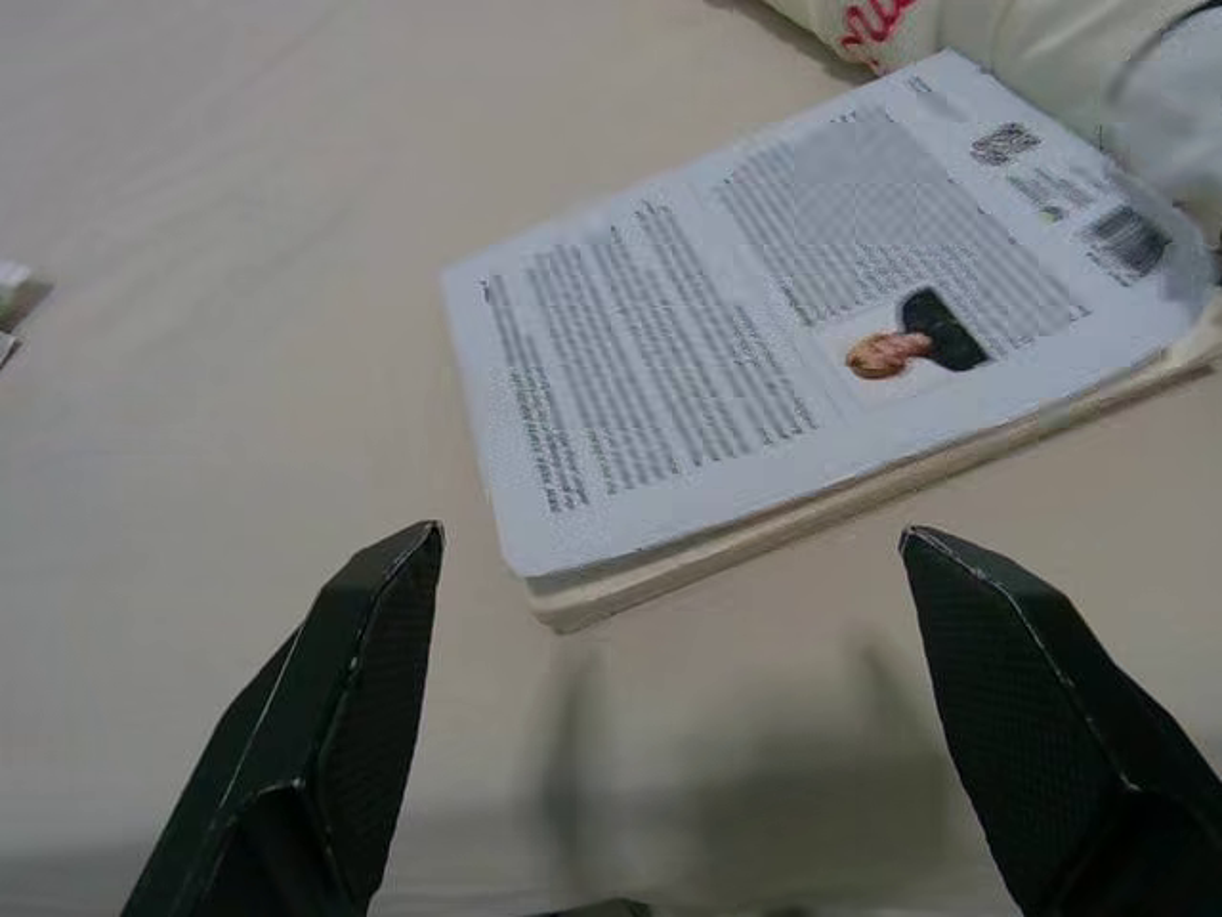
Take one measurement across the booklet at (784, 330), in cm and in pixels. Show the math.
Actual span ≈ 20.4 cm
Endpoints: (478, 456), (1139, 185)
Span in the image = sqrt((1139 - 478)^2 + (456 - 185)^2) = 714 px
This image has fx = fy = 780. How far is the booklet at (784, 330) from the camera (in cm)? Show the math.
Distance = focal length * actual span / span in the image = 780 * 20.4 / 714 = 22.3 cm
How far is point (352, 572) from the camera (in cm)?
9.0
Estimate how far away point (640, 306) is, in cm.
25.4
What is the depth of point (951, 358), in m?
0.21
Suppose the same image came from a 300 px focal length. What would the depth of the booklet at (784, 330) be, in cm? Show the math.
Distance = focal length * actual span / span in the image = 300 * 20.4 / 714 = 8.6 cm
